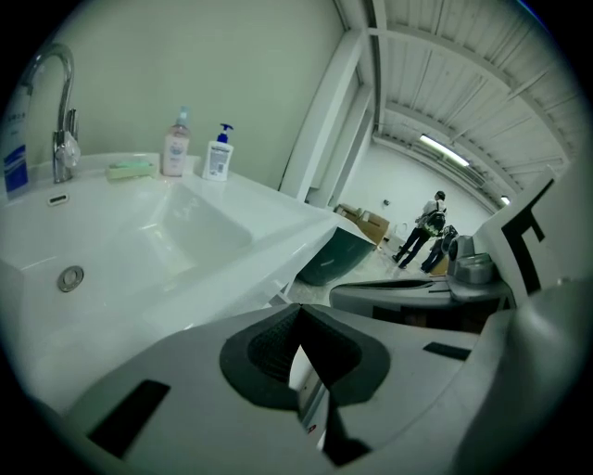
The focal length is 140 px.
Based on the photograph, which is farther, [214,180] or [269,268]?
[214,180]

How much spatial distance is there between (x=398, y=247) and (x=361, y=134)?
8.962 ft

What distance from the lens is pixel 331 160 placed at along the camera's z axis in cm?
192.4

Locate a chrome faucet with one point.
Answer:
(59, 146)

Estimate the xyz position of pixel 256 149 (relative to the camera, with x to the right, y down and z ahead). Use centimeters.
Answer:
(-27.4, -55.5, 79.7)

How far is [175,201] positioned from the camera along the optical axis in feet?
0.84

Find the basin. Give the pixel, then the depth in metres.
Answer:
[184,233], 0.232 metres

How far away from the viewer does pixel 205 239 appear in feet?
0.70

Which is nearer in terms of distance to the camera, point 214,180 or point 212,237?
point 212,237

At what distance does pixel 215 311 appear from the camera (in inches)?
2.61

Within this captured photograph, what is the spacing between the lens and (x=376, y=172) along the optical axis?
3.30m

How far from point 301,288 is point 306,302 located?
0.445 ft

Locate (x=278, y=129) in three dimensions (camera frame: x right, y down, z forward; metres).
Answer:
(-0.144, -0.754, 0.845)

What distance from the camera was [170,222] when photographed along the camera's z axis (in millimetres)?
252

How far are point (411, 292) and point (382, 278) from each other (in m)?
2.11

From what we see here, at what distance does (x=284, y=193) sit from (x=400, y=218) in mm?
3683

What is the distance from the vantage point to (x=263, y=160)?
912 mm

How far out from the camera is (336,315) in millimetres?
82

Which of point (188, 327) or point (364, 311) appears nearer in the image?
point (188, 327)
